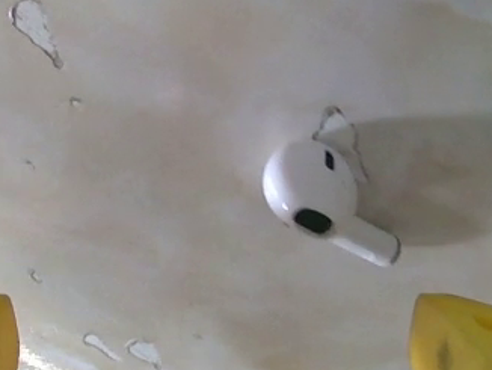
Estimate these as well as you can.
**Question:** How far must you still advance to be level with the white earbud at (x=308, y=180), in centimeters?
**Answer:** approximately 1 centimeter

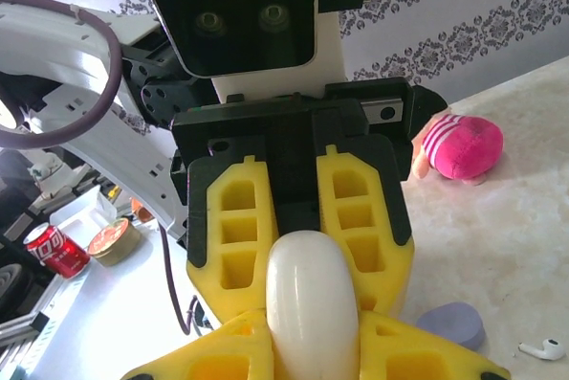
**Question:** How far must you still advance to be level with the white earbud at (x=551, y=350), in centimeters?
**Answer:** approximately 14 centimeters

